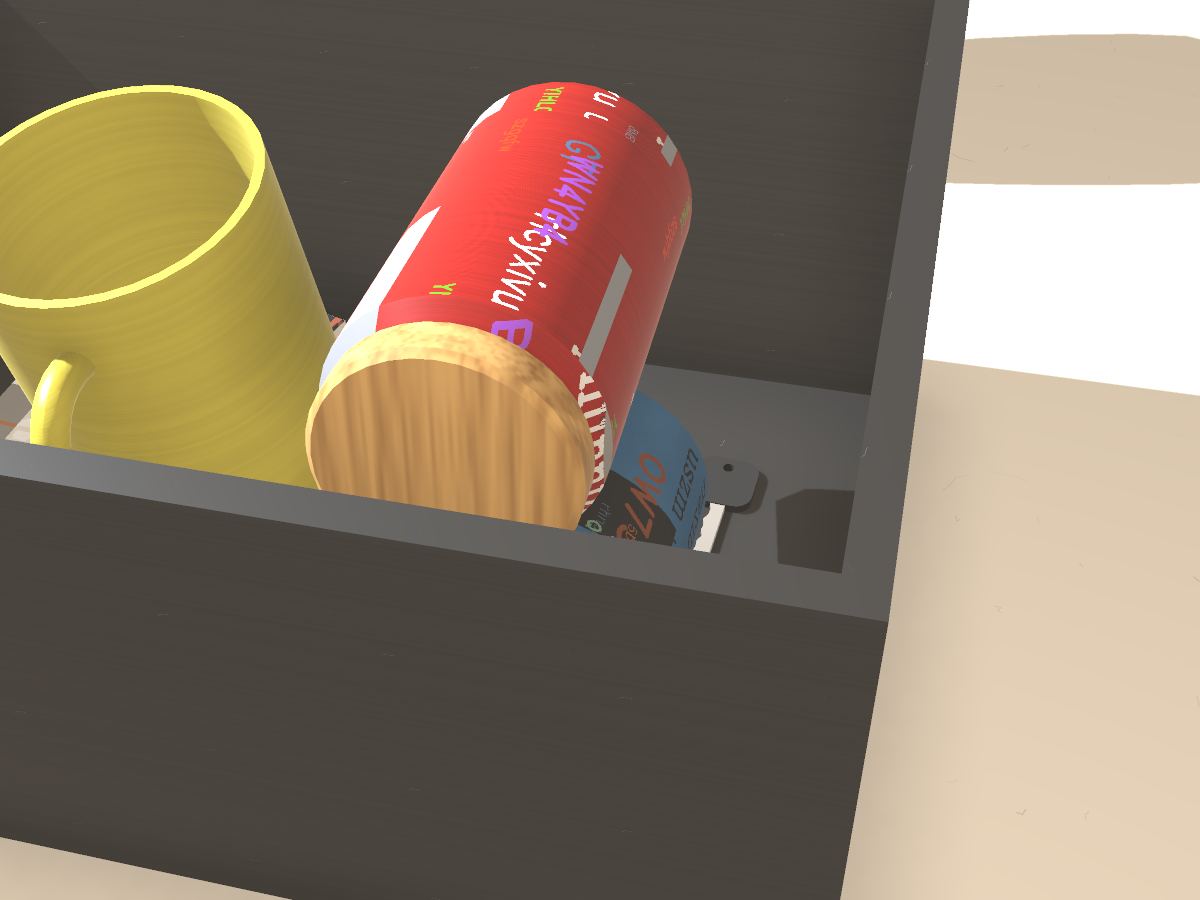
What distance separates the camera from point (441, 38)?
0.518 m

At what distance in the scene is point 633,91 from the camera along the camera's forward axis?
1.689ft

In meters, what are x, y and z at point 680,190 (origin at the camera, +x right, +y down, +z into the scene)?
(0.024, -0.079, 0.456)

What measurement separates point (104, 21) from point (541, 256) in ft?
0.852

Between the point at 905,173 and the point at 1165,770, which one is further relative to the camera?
the point at 905,173

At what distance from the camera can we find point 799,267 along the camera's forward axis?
55.0 cm

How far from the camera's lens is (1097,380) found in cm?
59.2

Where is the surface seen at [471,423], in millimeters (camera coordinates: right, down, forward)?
(-30, -6, 353)

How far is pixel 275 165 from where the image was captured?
0.574m

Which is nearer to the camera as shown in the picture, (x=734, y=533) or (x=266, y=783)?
(x=266, y=783)

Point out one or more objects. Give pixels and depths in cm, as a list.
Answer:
- mug (181,330): 39.7 cm

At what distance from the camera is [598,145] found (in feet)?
1.407

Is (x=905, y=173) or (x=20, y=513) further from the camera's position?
(x=905, y=173)

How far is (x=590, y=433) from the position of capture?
364mm

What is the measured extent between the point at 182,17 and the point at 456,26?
103 millimetres

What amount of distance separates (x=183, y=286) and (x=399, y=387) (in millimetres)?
77

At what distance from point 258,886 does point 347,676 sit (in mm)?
123

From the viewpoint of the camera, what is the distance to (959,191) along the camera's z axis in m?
0.684
